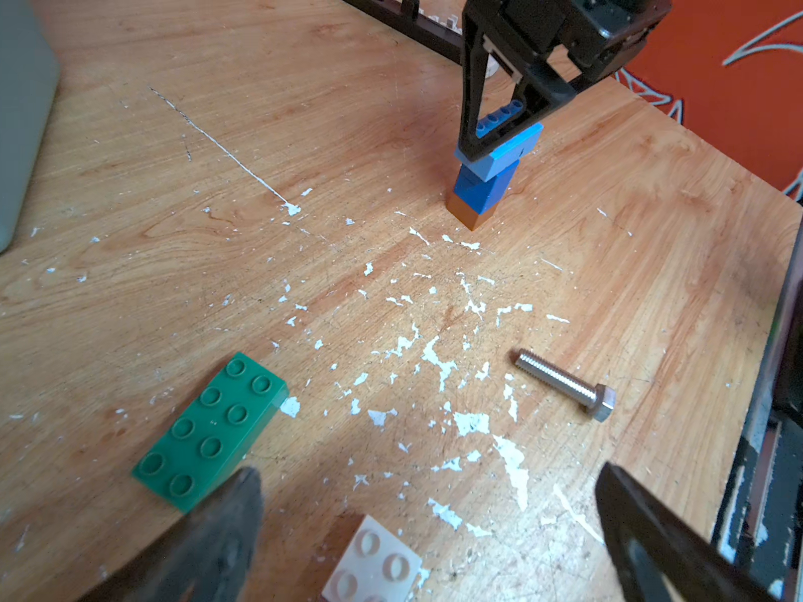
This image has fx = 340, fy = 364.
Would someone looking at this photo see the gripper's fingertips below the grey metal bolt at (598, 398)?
Yes.

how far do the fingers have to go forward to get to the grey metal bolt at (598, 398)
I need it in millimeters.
Roughly 103 mm.

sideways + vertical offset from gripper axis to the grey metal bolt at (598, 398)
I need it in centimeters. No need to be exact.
Shift 11 cm to the right and 7 cm down.

